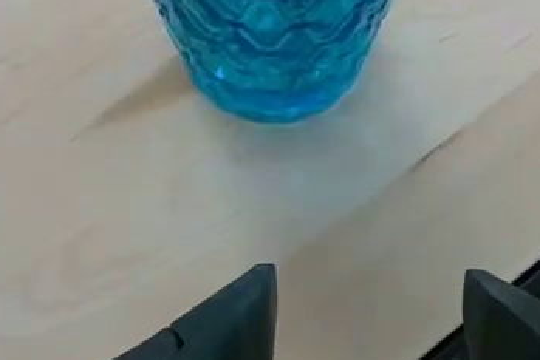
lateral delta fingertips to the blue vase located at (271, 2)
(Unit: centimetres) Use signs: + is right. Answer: -2.1
